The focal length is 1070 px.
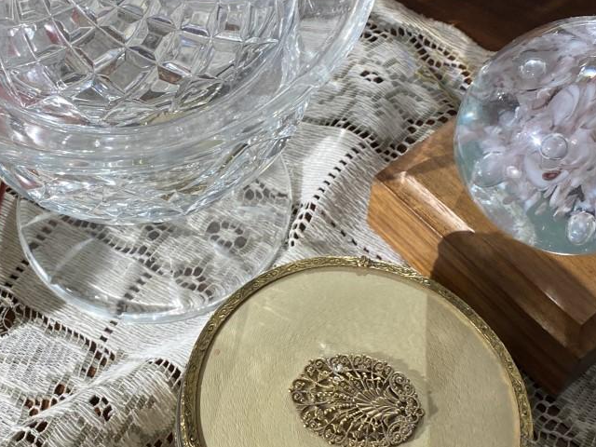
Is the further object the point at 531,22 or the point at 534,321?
the point at 531,22

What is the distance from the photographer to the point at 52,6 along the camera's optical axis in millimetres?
412

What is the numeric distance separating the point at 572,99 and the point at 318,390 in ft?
0.48

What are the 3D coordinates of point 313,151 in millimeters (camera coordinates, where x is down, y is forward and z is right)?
(-36, 537, 7)

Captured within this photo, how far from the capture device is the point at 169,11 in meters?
0.42

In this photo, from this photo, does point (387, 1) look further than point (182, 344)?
Yes

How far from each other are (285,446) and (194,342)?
3.8 inches

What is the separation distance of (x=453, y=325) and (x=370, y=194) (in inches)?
4.3

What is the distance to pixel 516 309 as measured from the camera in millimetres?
455

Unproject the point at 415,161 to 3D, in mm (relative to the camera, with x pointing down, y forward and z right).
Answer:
(-27, 478, 51)

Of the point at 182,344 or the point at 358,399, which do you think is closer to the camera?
the point at 358,399

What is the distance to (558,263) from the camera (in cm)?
45

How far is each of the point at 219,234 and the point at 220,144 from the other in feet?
0.49

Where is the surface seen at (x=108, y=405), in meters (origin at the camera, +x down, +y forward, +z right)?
(0.08, 0.46, -0.08)

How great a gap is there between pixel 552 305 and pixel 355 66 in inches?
7.2

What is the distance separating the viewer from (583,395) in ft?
1.57

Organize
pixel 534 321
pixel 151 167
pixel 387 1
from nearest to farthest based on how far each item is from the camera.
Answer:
pixel 151 167 → pixel 534 321 → pixel 387 1

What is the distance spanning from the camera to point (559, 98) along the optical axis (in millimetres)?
417

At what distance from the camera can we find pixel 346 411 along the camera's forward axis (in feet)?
1.29

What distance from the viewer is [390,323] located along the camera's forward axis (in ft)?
1.37

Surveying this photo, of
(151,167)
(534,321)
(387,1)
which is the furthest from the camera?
(387,1)

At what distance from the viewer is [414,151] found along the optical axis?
19.0 inches

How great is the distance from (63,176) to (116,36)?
0.06m
